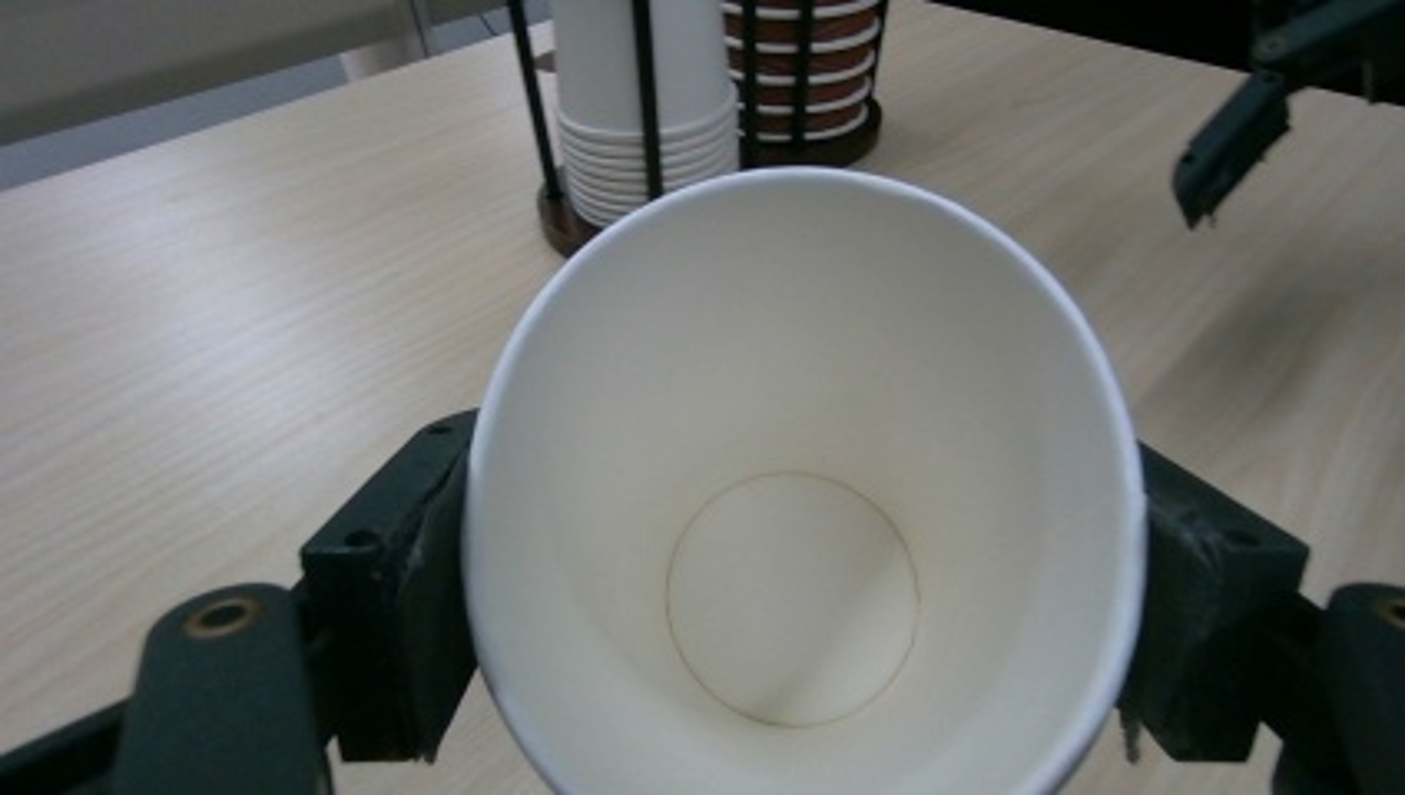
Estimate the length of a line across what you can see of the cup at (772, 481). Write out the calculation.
True span: about 6.9 cm
Edge pixels: (472, 481), (1141, 481)
Span in the image = 1141 - 472 = 669 px
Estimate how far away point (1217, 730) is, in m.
0.067
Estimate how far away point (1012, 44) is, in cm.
46.2
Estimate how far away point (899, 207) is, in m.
0.086
